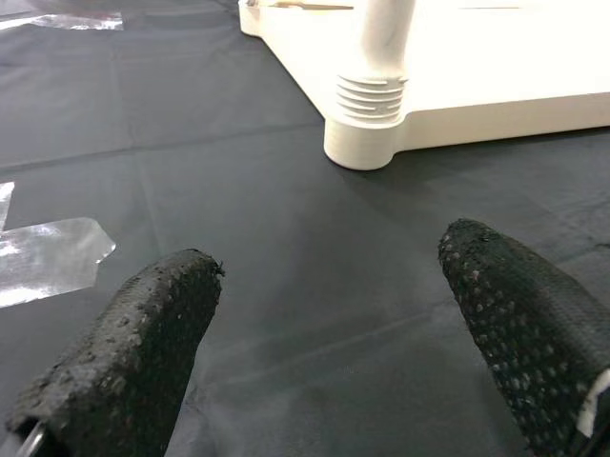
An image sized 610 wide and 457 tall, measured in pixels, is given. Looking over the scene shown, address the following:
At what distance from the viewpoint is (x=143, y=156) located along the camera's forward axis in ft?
0.893

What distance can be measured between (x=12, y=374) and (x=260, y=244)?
0.396 ft

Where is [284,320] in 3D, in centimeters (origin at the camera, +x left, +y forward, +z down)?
(1.0, 17.8, 4.4)

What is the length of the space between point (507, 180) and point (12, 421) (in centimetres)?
29.7

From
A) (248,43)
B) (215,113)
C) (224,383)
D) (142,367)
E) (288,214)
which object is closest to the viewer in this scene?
(142,367)

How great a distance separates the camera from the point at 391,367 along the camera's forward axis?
163 mm

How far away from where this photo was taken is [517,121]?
299 mm

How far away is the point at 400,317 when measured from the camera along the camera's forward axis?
0.598ft

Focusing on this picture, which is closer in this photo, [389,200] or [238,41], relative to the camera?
[389,200]

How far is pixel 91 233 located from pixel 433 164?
23.1 centimetres

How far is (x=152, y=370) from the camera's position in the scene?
2.57 inches

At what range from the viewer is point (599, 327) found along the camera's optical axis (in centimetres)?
6.1

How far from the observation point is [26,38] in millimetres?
432

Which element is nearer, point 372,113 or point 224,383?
point 224,383

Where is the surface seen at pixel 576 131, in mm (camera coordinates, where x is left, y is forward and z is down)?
(-242, 343, -84)

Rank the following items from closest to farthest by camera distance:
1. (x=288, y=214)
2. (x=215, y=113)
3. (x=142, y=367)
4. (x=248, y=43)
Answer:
(x=142, y=367), (x=288, y=214), (x=215, y=113), (x=248, y=43)

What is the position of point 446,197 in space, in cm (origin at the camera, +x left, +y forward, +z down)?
(-9.3, 25.6, -1.9)

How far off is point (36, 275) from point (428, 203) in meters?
0.224

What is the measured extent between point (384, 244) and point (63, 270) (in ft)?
0.554

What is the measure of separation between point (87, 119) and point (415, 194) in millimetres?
261

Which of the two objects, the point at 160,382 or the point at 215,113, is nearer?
the point at 160,382

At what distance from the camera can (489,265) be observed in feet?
0.265

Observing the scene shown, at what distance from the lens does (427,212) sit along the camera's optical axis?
243 millimetres
